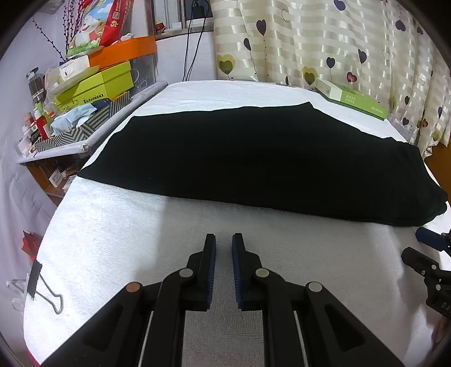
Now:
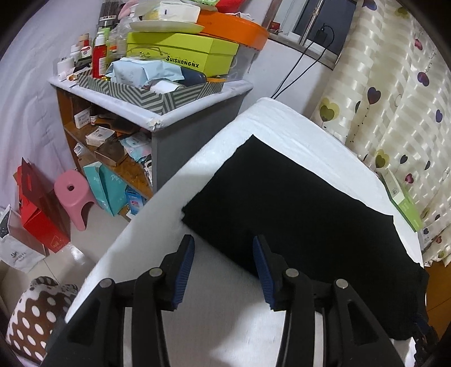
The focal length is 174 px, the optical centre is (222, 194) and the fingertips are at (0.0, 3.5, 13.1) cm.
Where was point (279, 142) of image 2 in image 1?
[162, 109]
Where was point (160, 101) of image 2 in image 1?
[80, 131]
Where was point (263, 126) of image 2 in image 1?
[152, 106]
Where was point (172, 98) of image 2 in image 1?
[88, 125]
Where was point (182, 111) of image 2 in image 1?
[100, 130]
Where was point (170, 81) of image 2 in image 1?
[87, 116]
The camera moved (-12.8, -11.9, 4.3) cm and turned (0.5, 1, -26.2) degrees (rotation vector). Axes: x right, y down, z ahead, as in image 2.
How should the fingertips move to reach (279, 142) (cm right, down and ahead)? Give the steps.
Same point in image 1: (162, 109)
Lens distortion: too large to triangulate
Depth by eye ≈ 25.9 cm
Right of the camera ≈ 9.1 cm
Down from the camera ≈ -8.3 cm
From the fingertips = (right, down, depth) - fingertips = (9.1, -8.3, 25.9) - (0.0, 3.5, 13.1) = (9.1, -11.8, 12.8) cm
Between the fingers? no
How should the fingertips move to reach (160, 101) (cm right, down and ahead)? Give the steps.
Same point in image 1: (80, 131)
Lens distortion: too large to triangulate
Depth by eye ≈ 21.7 cm
Right of the camera ≈ -9.1 cm
Down from the camera ≈ -13.6 cm
From the fingertips = (right, down, depth) - fingertips = (-9.1, -13.6, 21.7) - (0.0, 3.5, 13.1) = (-9.1, -17.1, 8.6) cm
Between the fingers? no
